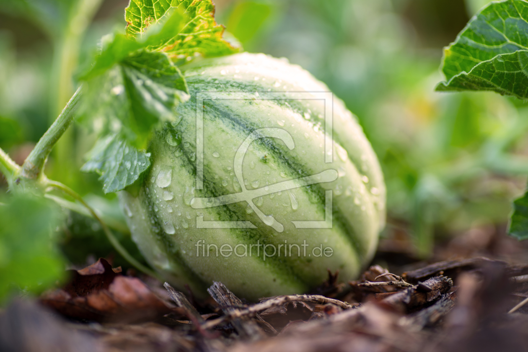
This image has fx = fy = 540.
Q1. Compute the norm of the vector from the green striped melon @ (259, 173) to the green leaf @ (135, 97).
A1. around 7 cm

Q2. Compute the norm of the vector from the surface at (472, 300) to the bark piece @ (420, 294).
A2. around 4 cm

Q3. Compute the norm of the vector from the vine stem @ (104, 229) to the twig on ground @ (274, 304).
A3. around 11 cm

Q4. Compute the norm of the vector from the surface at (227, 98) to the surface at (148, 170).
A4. around 6 cm

